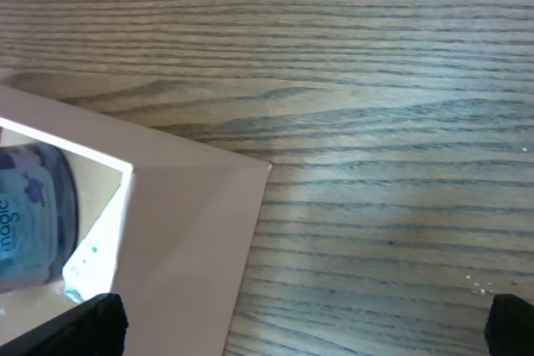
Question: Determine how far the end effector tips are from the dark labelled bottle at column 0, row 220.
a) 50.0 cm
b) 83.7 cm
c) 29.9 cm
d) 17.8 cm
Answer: d

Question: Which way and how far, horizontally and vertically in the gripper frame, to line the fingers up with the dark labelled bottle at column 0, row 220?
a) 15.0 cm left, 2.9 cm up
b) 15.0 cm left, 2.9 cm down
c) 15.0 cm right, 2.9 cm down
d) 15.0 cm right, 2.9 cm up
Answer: b

